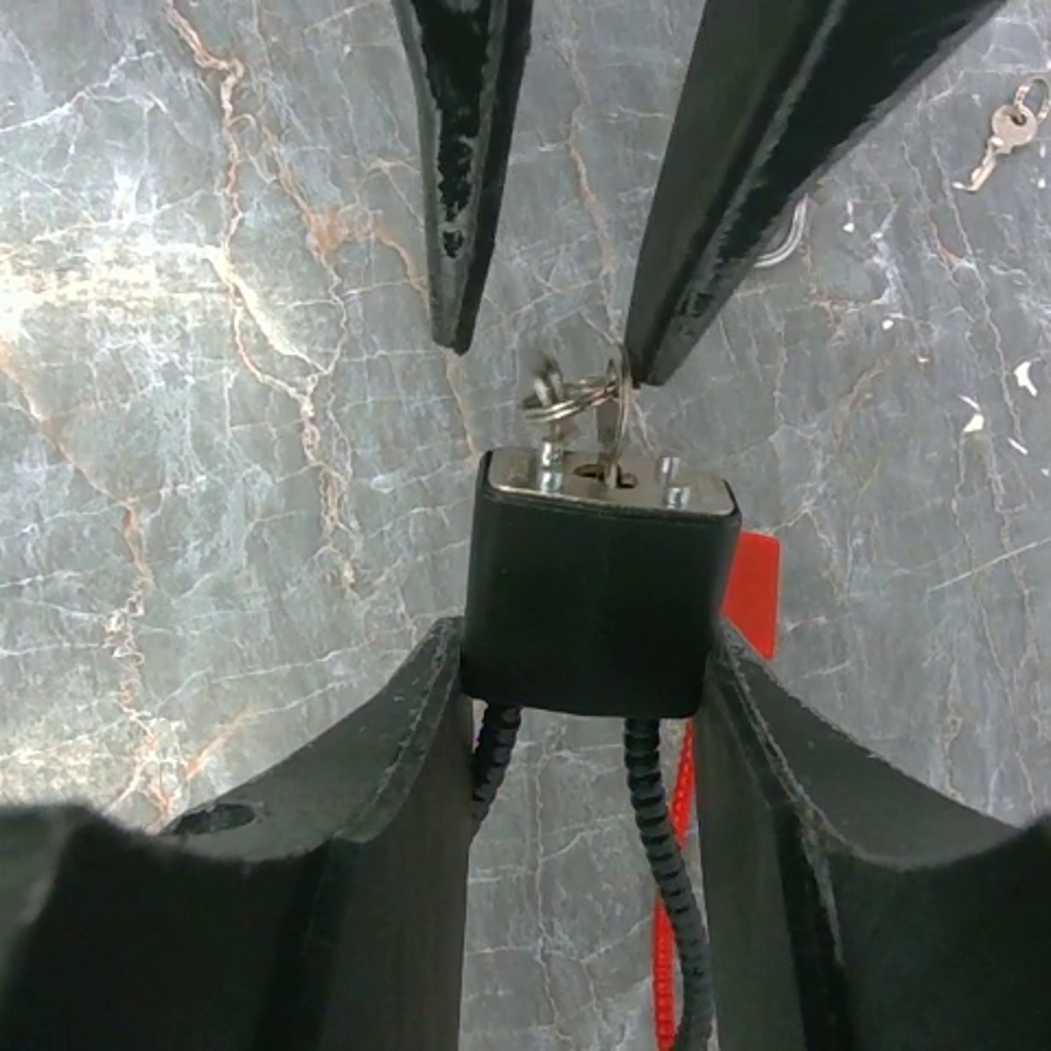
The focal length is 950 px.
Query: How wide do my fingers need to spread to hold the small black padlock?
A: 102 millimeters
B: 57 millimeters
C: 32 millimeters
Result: C: 32 millimeters
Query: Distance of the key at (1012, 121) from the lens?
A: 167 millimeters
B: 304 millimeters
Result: B: 304 millimeters
